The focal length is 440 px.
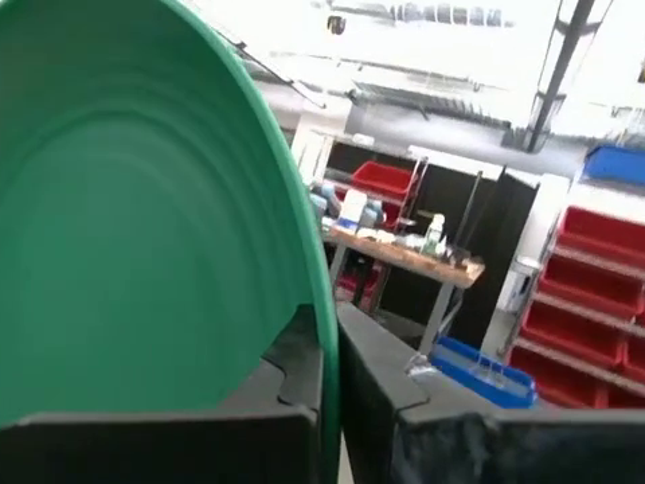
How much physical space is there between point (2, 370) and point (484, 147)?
4964 mm

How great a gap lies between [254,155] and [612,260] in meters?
3.27

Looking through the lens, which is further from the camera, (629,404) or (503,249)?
(503,249)

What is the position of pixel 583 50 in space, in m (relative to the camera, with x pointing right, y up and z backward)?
(1.507, 1.112, -2.634)

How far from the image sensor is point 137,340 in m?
0.15

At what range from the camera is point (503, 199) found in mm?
3577

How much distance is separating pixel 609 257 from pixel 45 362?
3.29 meters

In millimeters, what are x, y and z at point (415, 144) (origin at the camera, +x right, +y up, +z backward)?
(1023, 1083, -4909)

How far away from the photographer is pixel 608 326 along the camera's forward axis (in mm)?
2895

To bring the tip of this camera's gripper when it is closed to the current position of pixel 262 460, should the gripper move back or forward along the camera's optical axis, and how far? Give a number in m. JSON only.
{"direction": "back", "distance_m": 0.076}

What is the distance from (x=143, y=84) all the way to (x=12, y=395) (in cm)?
13.1

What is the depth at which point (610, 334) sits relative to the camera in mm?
2886

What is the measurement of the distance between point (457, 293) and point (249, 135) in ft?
8.07

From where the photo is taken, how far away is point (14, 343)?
160 mm

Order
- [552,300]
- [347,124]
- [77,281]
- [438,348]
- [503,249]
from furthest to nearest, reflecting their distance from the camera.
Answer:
1. [347,124]
2. [503,249]
3. [552,300]
4. [438,348]
5. [77,281]

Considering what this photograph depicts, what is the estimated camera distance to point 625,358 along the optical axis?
279.3cm

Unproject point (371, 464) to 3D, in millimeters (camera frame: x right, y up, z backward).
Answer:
(8, -35, -69)

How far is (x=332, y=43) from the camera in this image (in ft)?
14.39

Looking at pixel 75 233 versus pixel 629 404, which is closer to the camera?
pixel 75 233

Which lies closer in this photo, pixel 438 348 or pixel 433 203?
pixel 438 348

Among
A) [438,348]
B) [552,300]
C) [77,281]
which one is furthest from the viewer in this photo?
[552,300]

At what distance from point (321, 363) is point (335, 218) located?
2341mm

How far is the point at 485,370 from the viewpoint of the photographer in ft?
7.44

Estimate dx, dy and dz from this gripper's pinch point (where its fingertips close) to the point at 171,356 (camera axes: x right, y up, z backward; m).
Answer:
(-0.052, -0.020, -0.033)

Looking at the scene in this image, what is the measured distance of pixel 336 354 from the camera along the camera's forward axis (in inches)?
3.33

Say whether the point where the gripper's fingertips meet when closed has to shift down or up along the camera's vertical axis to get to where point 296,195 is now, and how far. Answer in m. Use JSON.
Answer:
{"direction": "up", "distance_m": 0.029}

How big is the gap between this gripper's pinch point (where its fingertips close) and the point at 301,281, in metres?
0.01
